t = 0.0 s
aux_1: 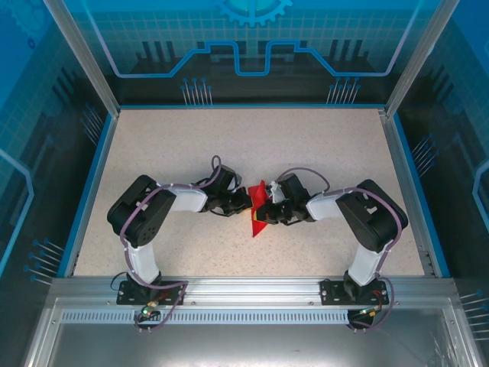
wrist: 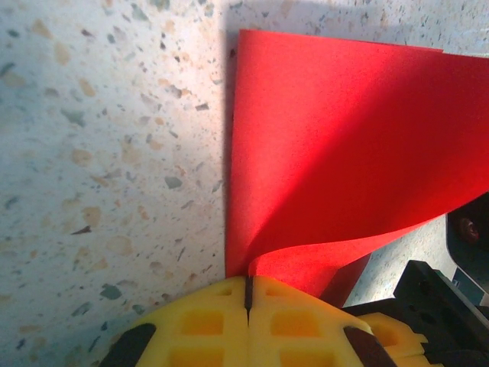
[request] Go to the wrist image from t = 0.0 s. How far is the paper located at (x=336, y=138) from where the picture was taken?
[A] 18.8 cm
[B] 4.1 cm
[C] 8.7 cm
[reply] C
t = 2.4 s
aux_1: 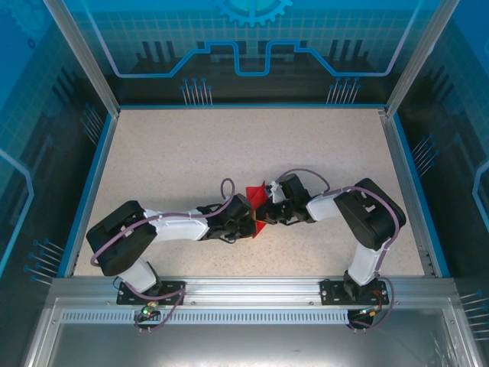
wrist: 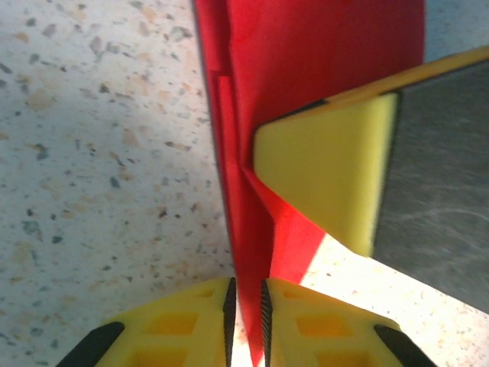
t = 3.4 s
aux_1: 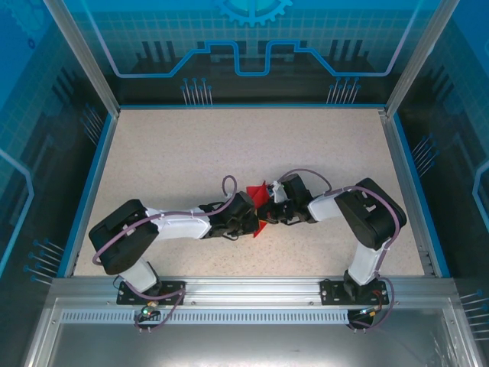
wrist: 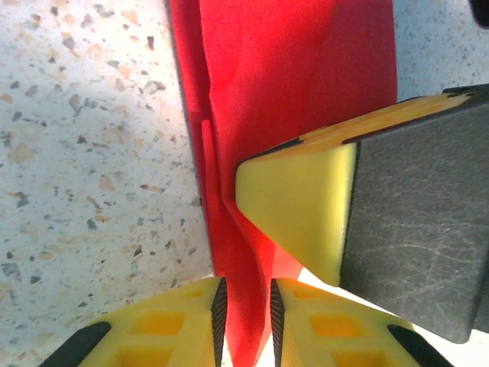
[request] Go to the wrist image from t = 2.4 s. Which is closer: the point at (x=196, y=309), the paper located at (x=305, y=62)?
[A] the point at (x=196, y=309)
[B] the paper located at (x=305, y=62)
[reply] A
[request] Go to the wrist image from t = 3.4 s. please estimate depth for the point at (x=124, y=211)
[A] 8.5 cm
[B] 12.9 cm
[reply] A
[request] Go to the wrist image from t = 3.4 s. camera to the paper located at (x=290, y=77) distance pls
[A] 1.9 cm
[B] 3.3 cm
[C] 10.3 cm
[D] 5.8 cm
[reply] C
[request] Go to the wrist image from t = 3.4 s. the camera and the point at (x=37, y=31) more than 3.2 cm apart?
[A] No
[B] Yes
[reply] B
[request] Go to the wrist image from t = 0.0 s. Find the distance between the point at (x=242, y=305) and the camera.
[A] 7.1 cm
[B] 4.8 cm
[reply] A
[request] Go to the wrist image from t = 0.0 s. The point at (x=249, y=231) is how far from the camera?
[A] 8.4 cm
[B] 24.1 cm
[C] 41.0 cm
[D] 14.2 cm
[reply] A
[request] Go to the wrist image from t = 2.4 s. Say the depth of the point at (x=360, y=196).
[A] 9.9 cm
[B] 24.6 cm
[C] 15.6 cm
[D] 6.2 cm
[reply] D
